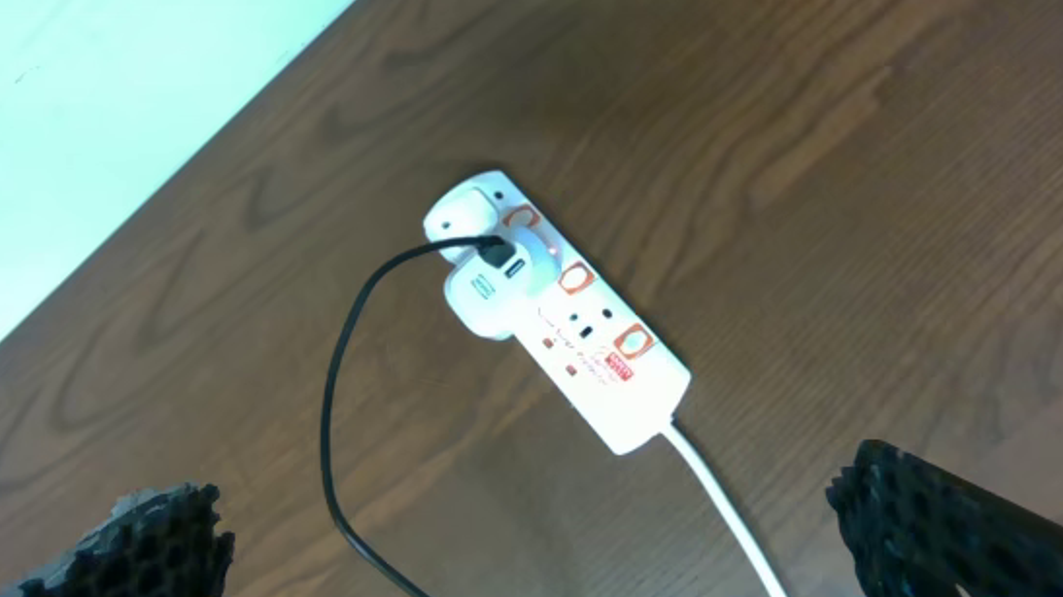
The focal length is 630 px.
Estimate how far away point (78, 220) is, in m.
0.52
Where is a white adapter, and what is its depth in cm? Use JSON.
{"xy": [531, 292], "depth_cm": 37.8}
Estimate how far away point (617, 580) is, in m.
0.38
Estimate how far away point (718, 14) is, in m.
0.44
